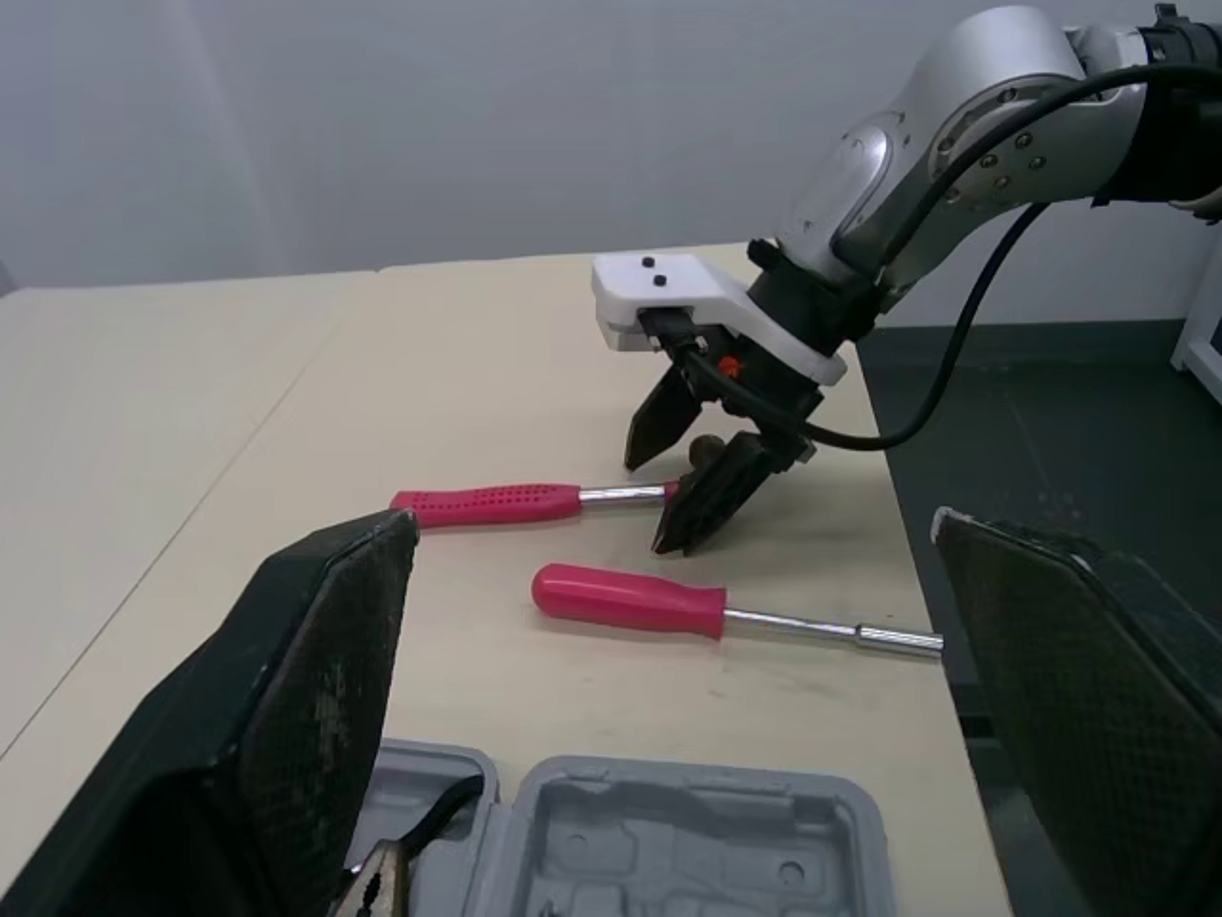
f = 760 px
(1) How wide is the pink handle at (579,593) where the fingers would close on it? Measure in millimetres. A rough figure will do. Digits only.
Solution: 22
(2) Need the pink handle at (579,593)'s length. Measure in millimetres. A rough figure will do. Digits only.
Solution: 82
